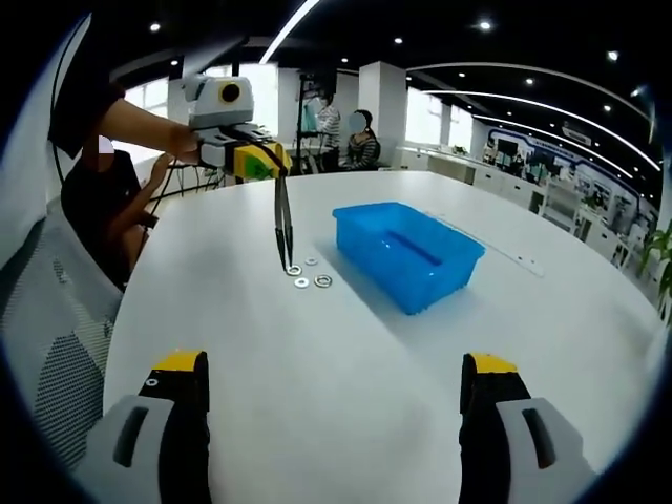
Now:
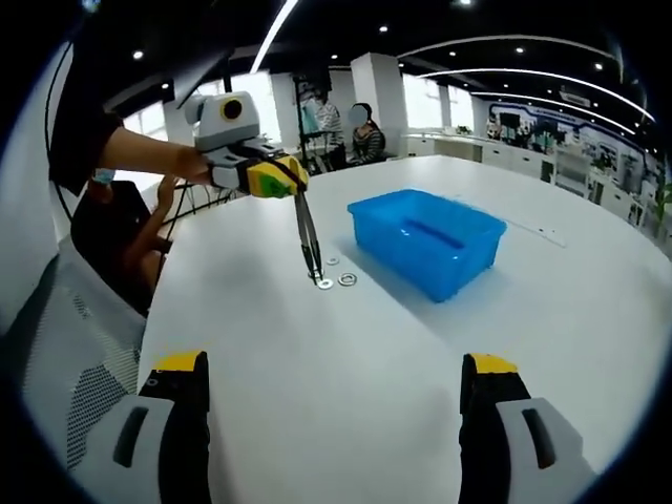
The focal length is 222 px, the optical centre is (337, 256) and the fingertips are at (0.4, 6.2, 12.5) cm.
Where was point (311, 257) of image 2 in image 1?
[283, 242]
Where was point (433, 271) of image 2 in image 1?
[407, 284]
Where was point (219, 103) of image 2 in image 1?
[219, 85]
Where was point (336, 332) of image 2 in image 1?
[307, 331]
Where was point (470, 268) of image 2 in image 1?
[445, 285]
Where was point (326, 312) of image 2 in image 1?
[298, 311]
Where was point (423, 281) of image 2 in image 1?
[397, 293]
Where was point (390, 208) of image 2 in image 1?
[374, 218]
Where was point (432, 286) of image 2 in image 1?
[404, 298]
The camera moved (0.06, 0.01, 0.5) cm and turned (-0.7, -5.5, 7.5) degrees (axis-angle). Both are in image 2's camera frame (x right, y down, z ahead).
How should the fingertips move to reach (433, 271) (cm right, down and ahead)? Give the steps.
In image 1: (407, 284)
Lens distortion: small
Without the rotation = (407, 284) rotated by (0.7, 5.5, -7.5) degrees = (434, 271)
Disparity in x = 434 - 433 = 1 px, too small to triangulate
Estimated depth ≈ 18.0 cm
Right of the camera ≈ 8.3 cm
Down from the camera ≈ 1.3 cm
Offset = (right, down, depth) - fingertips = (8.3, 1.3, 18.0) - (0.4, 6.2, 12.5) = (7.9, -4.9, 5.5) cm
Between the fingers? no
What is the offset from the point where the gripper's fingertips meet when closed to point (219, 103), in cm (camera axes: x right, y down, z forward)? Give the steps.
In image 1: (219, 85)
Lens distortion: too large to triangulate
Estimated depth ≈ 17.0 cm
Right of the camera ≈ -12.5 cm
Down from the camera ≈ -16.3 cm
Offset = (right, down, depth) - fingertips = (-12.5, -16.3, 17.0) - (0.4, 6.2, 12.5) = (-12.9, -22.5, 4.5) cm
Between the fingers? no
